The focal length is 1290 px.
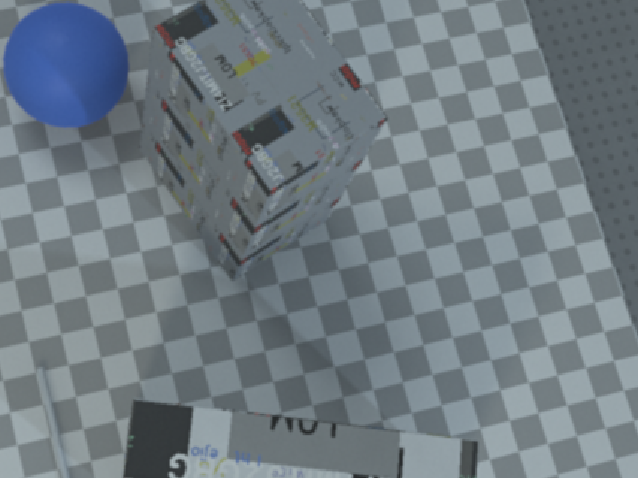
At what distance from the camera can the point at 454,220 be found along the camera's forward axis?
2.432 feet

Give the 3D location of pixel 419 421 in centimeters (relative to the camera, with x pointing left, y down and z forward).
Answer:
(-5.4, 10.0, 70.5)

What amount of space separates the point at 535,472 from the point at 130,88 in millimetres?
310

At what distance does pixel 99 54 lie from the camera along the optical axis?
66.7 cm

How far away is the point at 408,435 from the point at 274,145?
0.503ft

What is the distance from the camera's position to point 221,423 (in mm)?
596

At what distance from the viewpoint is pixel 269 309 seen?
0.708 metres

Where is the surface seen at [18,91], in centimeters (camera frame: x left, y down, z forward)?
(15.7, -7.7, 67.2)

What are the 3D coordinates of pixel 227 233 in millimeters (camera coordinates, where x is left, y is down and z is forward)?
(46, -3, 658)

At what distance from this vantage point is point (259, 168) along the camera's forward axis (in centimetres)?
56.2

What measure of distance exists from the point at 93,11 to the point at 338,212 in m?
0.175

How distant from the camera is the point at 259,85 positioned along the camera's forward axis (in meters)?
0.573

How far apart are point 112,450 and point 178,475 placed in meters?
0.097

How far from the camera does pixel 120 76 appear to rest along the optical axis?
681 mm

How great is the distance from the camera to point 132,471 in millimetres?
583

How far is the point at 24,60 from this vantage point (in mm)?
663
